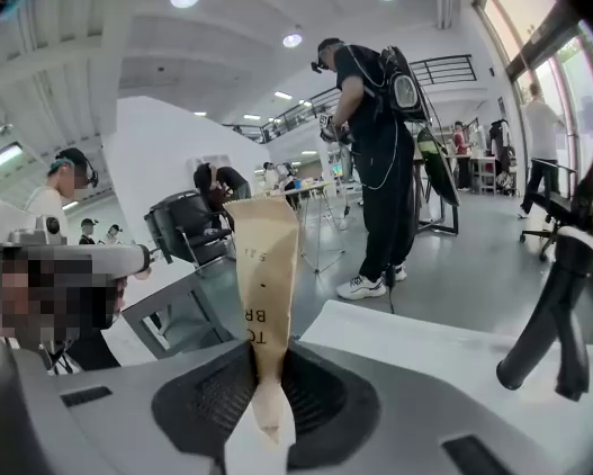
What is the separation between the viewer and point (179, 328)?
2.528 ft

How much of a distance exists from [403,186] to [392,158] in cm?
15.6

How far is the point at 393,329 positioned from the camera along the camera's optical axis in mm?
227

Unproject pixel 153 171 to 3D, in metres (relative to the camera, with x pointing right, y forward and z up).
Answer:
(-2.497, 2.348, 1.272)

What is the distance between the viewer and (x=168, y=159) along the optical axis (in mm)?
2597

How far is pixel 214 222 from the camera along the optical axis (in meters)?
2.04

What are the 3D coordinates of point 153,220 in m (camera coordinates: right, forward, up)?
(-2.088, 1.998, 0.316)

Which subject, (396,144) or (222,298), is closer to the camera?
(396,144)

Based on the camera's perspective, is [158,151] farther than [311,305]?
Yes

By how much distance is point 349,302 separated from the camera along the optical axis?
951 mm

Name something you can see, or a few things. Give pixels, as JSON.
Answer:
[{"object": "faucet", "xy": [554, 315]}, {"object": "packet", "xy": [263, 281]}]

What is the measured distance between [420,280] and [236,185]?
3144 millimetres

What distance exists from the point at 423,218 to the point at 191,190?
3010mm

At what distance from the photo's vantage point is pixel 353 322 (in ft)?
0.86

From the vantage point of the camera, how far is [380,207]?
0.83 metres

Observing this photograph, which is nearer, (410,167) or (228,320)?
(410,167)

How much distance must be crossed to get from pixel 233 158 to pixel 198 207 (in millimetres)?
2506

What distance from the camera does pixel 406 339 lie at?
0.20 metres
